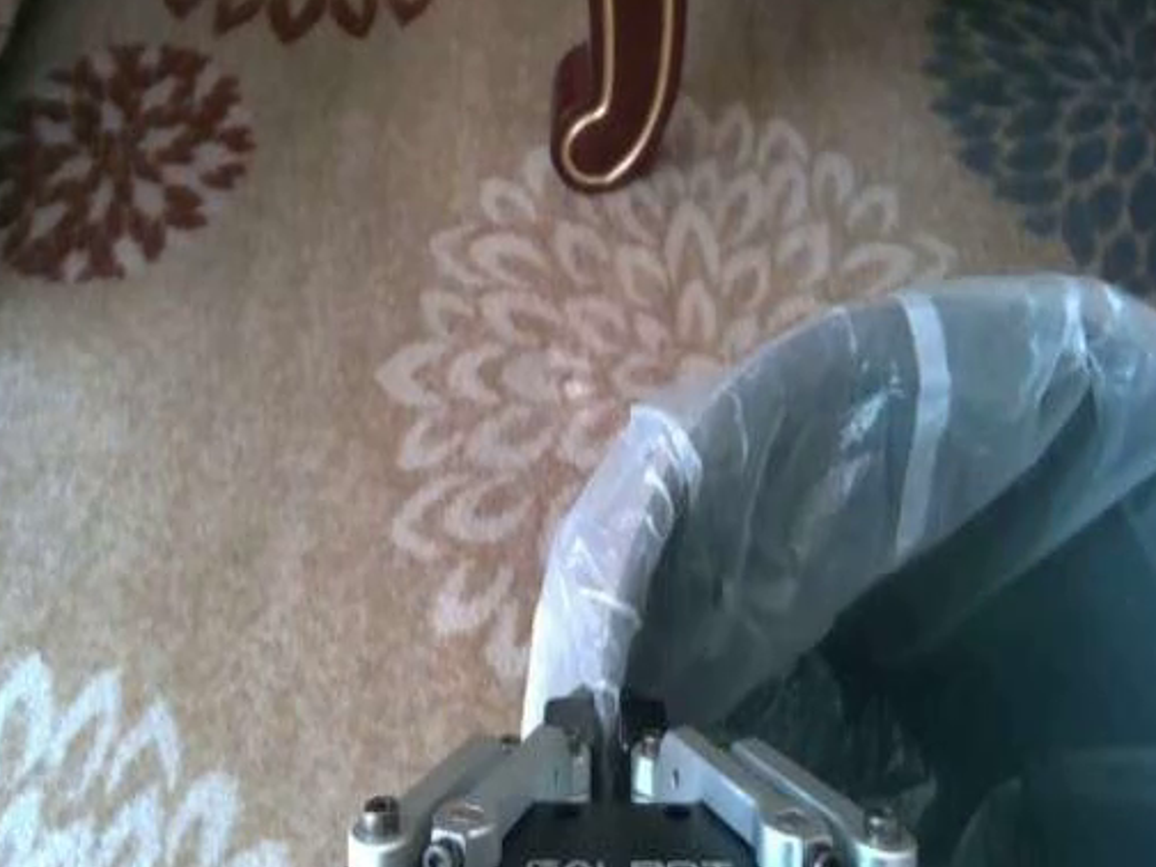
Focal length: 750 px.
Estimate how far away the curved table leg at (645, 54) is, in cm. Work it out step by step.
Actual size ≈ 7.6 cm
Edge pixels: (584, 46), (682, 59)
Size in the image = √((682 - 584)² + (59 - 46)²) = 99 px
Depth = focal length · actual size / size in the image = 750 · 7.6 / 99 = 57.6 cm
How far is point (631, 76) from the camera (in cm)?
58.9
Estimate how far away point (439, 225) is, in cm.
62.5
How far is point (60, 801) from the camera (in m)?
0.45
